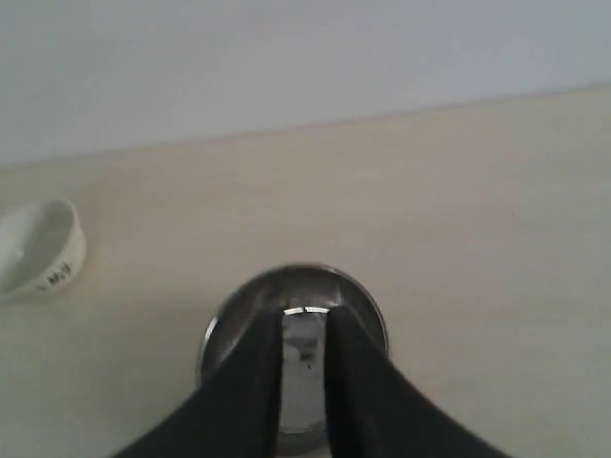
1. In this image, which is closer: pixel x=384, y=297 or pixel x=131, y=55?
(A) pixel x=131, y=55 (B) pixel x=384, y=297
B
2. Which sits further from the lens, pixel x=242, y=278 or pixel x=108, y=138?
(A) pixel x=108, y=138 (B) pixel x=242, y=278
A
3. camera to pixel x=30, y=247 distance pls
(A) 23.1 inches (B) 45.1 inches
A
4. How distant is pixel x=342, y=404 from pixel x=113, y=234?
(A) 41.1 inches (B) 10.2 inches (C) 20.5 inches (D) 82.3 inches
C
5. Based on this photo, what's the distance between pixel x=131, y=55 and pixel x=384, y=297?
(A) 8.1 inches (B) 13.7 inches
B
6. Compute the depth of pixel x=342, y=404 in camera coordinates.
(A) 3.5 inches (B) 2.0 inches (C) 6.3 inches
A
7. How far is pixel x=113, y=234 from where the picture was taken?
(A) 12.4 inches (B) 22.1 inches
B
